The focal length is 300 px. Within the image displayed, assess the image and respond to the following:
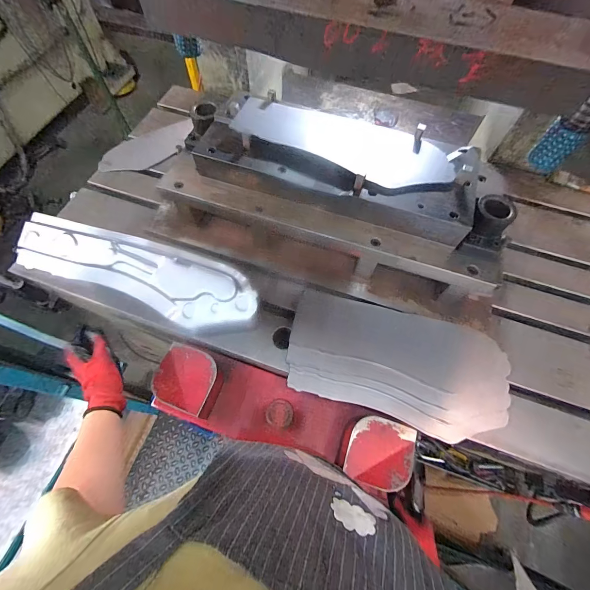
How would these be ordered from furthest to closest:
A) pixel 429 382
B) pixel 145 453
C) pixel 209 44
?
pixel 145 453 → pixel 209 44 → pixel 429 382

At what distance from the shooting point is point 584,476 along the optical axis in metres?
0.58

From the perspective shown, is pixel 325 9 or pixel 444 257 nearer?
pixel 325 9

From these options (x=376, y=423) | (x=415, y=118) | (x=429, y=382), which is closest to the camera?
(x=376, y=423)

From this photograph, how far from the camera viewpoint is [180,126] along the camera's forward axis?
3.331 ft

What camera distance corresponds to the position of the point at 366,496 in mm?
323

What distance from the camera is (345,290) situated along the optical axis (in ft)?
2.29

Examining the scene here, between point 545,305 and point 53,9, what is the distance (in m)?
2.54

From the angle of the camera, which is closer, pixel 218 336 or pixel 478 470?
pixel 218 336

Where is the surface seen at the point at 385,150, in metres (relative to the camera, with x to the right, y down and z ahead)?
(0.188, -0.301, 0.621)

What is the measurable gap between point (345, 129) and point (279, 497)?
0.68 metres

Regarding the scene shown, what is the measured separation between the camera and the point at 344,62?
1.74 metres

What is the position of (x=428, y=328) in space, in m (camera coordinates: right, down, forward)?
(0.303, 0.076, 0.676)

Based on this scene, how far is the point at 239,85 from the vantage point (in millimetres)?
1005

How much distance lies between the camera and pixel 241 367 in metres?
0.70

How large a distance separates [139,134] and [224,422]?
952 mm

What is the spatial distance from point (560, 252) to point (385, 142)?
600 mm

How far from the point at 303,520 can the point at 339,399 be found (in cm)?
38.2

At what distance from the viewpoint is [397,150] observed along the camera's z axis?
0.62m

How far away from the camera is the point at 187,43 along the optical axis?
21.61 inches

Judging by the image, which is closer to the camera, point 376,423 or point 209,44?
point 376,423

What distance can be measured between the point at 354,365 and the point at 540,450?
427 mm

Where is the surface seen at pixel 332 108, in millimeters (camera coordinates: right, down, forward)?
(184, -909, 1453)
